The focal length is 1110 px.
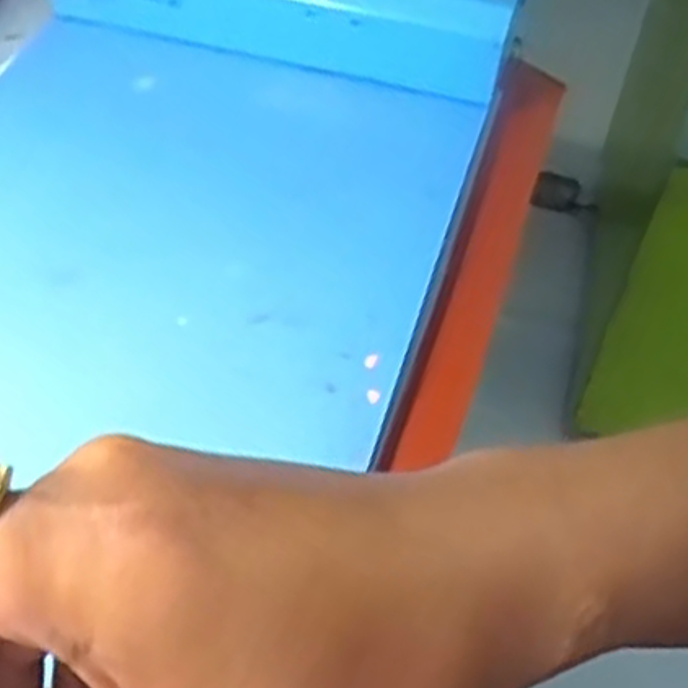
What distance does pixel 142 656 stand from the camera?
18.9cm

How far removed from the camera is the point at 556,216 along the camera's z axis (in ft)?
5.403

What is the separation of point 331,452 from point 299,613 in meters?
0.194

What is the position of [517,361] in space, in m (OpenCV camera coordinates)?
(0.219, 0.023, 1.433)

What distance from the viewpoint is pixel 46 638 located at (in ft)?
0.618

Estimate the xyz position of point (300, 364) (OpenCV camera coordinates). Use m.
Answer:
(-0.016, 0.007, 0.395)

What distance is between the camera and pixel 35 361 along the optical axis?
0.399 metres

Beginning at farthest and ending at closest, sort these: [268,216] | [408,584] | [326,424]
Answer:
[268,216] → [326,424] → [408,584]

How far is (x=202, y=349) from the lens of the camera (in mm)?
399

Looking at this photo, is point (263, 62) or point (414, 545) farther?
point (263, 62)

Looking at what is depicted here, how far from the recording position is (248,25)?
0.494 m

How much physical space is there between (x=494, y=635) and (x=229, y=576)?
0.061 metres

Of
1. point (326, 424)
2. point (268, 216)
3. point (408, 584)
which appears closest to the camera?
point (408, 584)

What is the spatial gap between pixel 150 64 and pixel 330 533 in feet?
1.108

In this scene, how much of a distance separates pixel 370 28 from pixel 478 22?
46 mm

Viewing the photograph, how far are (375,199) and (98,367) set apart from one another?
0.152m

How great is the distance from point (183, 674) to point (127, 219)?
0.277m

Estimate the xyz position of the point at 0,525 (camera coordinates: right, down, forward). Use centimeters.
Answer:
(-5.9, 3.1, 18.5)

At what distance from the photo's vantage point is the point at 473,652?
0.724 ft

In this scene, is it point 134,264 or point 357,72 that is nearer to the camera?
point 134,264

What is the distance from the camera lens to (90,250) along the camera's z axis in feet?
1.397

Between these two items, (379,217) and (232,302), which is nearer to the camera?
(232,302)

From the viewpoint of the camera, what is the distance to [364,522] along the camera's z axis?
0.723 feet
